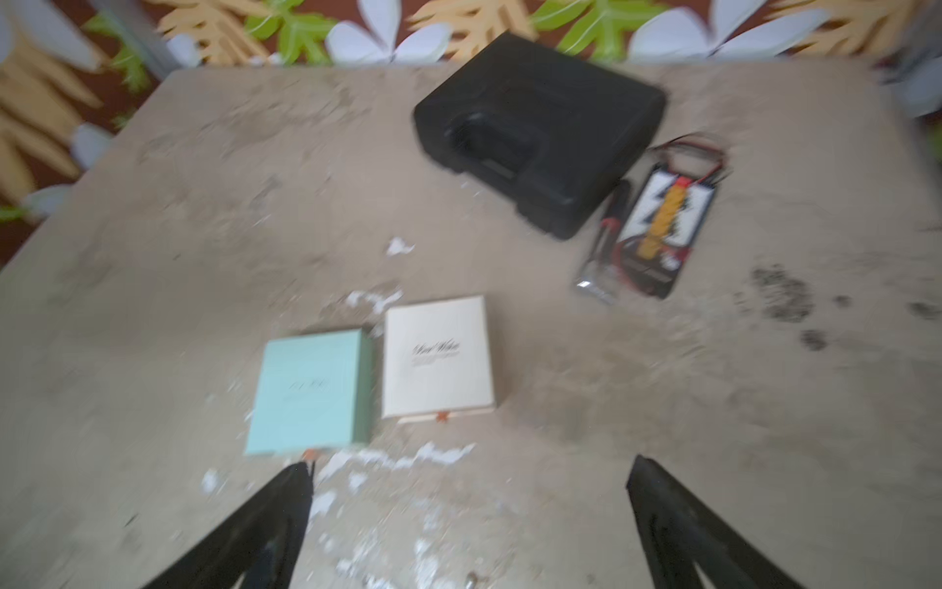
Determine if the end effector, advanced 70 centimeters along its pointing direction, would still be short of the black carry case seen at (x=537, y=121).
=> No.
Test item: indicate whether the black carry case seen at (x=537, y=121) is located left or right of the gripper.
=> Right.
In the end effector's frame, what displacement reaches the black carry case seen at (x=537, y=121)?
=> 7.0 centimeters to the right, 8.3 centimeters up, 32.8 centimeters forward.
